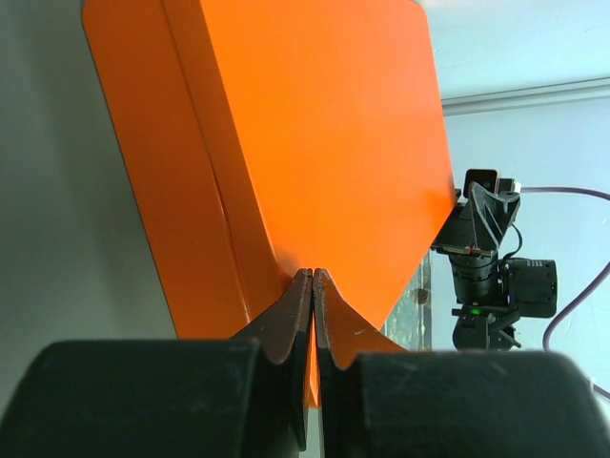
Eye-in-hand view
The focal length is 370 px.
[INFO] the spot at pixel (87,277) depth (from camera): 15 cm
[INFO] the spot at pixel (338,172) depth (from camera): 19 cm
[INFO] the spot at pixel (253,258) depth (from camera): 14 cm
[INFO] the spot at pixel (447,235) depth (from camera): 44 cm
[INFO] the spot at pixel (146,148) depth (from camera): 15 cm
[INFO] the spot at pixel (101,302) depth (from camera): 15 cm
